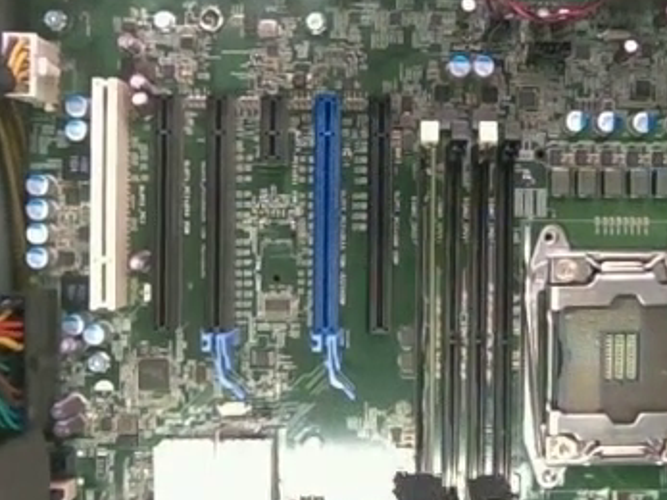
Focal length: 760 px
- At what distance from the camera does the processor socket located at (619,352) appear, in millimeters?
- 294 millimeters.
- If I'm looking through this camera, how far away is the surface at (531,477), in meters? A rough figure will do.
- 0.30 meters.
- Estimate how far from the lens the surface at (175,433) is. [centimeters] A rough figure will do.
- 31 centimeters.
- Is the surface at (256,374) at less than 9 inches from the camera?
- No.
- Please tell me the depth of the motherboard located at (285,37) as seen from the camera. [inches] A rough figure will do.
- 12 inches.
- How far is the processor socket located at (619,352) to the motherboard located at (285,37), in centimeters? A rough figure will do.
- 18 centimeters.
